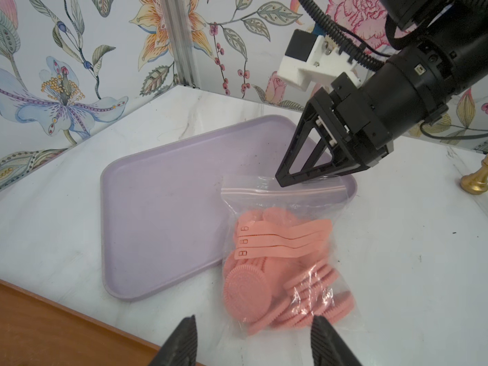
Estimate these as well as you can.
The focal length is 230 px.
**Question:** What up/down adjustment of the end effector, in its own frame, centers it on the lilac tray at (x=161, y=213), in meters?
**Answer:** Move the gripper 0.055 meters down.

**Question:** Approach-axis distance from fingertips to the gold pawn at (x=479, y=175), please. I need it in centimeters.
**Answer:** 20.7 centimeters along the approach axis.

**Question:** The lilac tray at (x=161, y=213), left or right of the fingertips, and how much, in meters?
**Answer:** 0.116 meters to the left, more or less.

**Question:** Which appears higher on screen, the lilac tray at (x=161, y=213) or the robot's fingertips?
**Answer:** The lilac tray at (x=161, y=213) is higher in the frame.

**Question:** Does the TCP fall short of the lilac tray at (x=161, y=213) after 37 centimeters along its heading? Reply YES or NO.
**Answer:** NO

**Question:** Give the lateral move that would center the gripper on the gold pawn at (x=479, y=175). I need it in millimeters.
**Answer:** Estimate: 281 millimeters to the right.

